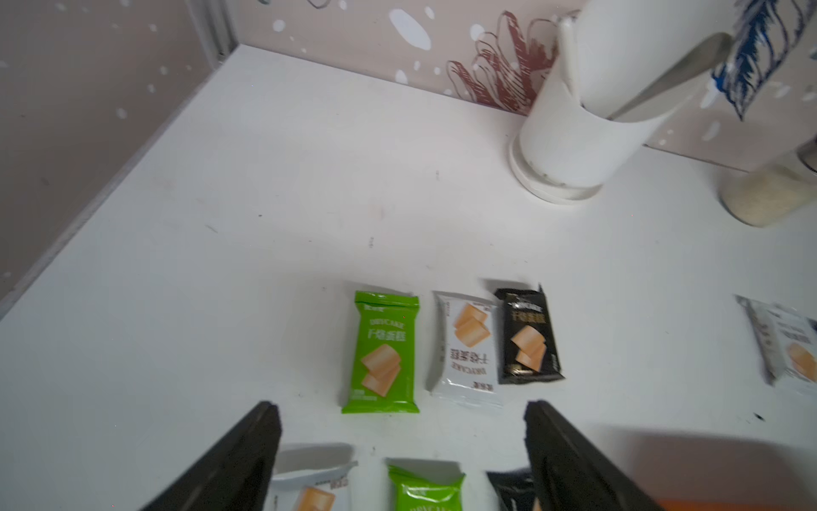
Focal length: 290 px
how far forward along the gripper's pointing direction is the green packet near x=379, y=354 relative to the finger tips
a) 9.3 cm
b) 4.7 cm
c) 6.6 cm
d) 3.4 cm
a
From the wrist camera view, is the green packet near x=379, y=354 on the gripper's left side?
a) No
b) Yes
b
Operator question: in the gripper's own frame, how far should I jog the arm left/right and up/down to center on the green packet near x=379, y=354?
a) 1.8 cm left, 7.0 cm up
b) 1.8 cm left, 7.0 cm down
b
